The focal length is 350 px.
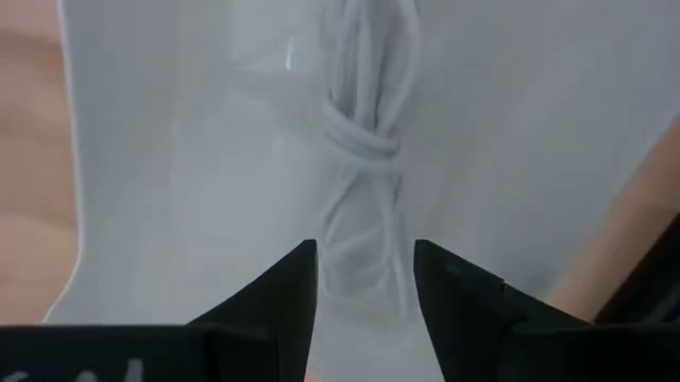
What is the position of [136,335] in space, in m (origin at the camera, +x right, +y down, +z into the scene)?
(-0.020, 0.014, 0.034)

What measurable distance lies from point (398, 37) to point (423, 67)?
14 millimetres

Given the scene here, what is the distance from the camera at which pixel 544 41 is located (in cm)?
12.0

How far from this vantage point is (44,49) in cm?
14.2

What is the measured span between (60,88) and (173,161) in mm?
57

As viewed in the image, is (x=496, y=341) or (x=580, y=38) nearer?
(x=496, y=341)

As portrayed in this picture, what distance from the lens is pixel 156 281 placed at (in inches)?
7.32

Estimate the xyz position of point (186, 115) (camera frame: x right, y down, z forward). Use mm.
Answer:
(-65, -34, 146)

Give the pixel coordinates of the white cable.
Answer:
[361, 139]

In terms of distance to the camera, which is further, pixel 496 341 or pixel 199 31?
pixel 199 31

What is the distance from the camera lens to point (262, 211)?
0.157m

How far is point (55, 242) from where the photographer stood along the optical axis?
0.614ft

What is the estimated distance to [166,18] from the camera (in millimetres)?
133

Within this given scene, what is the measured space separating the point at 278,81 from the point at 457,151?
7.7cm

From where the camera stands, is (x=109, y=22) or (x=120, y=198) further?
(x=120, y=198)

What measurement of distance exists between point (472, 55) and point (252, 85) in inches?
3.32

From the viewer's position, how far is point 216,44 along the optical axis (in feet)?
0.434

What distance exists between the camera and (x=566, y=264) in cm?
15.7
